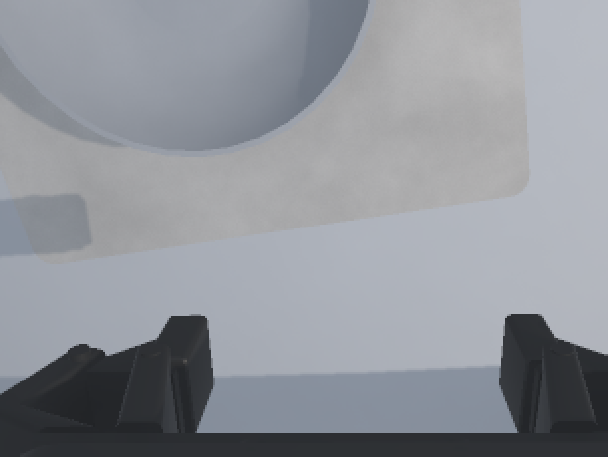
**Tell which is farther away: pixel (366,358) or pixel (412,66).
[A] pixel (366,358)
[B] pixel (412,66)**
A

**Tell which is farther away: pixel (593,310) or pixel (217,130).
[A] pixel (593,310)
[B] pixel (217,130)**
A

**Tell which is farther away: pixel (310,82) or pixel (295,227).
[A] pixel (310,82)
[B] pixel (295,227)**
B

